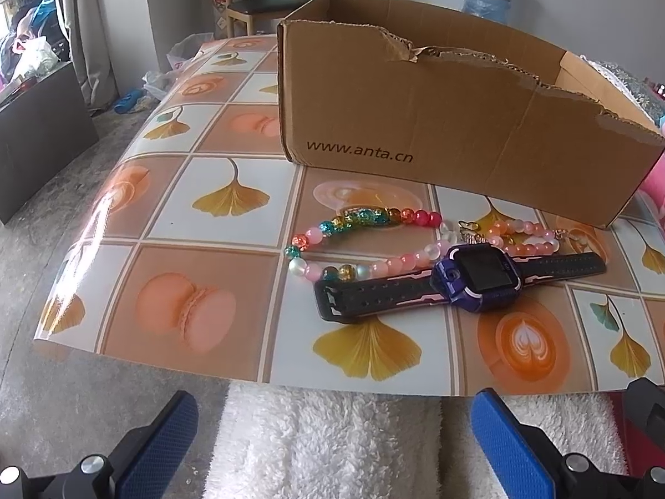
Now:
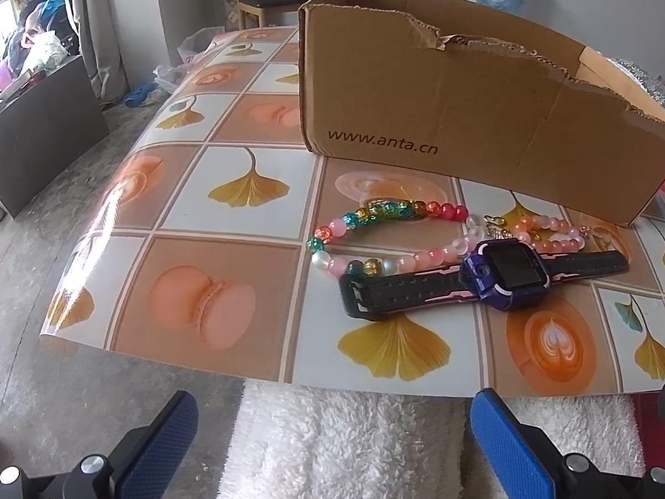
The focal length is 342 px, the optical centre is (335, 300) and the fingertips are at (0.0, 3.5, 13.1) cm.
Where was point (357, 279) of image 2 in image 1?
[331, 284]
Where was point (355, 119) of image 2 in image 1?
[333, 130]
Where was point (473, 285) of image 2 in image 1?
[444, 288]
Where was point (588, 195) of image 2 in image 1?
[565, 198]
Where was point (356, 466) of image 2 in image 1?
[332, 462]
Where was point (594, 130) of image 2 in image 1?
[567, 134]
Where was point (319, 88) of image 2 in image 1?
[298, 101]
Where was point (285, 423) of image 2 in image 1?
[265, 421]
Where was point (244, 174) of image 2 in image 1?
[226, 184]
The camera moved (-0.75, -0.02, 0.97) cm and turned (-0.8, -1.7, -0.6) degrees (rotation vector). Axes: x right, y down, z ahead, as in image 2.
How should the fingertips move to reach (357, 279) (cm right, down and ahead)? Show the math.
Same point in image 1: (331, 284)
Lens distortion: small
Corrected for the turn = (331, 284) rotated by (0.8, 1.7, 0.6) degrees = (341, 279)
Disparity in x = 341 − 357 = -16 px
Pixels from centre = 341 − 335 = 6 px
Depth = (focal length × move right − pixels from centre × move ahead) / disparity = (342 × (-0.75) − 6 × 0.97) / (-16) = (-256.5 − 5.82) / (-16) = -262.32 / (-16) = 16.4 cm
Right of the camera = (x − centre x) × depth / focal length = (357 − 335) × 16.4 / 342 = 1.1 cm
Down from the camera = (y − centre y) × depth / focal length = (279 − 300) × 16.4 / 342 = -1.0 cm
From the fingertips = (right, down, depth) − fingertips = (1.1, -1.0, 16.4) − (0.0, 3.5, 13.1) = (1.1, -4.5, 3.3) cm
Between the fingers? no
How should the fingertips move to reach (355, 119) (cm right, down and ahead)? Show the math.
Same point in image 1: (333, 130)
Lens distortion: too large to triangulate
Estimated depth ≈ 20.1 cm
Right of the camera ≈ 1.3 cm
Down from the camera ≈ -11.9 cm
From the fingertips = (right, down, depth) − fingertips = (1.3, -11.9, 20.1) − (0.0, 3.5, 13.1) = (1.3, -15.4, 7.0) cm
Between the fingers? no
